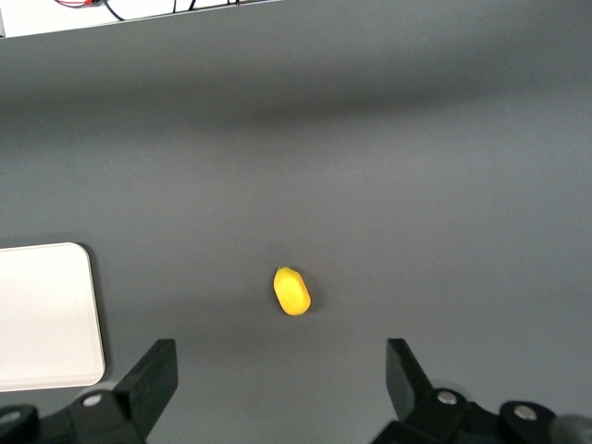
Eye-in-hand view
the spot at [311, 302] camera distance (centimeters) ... 60
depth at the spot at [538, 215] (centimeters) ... 57
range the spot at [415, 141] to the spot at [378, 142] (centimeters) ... 6
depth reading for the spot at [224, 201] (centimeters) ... 59
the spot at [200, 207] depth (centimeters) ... 60
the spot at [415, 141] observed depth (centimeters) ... 57
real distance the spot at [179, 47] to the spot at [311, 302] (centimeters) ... 46
